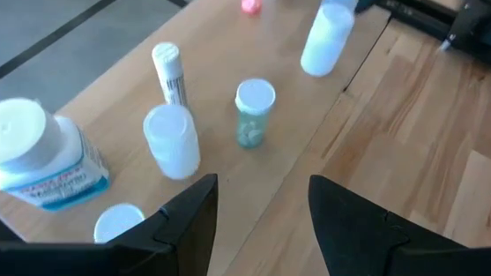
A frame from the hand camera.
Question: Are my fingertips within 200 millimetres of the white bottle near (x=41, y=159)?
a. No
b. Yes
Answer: b.

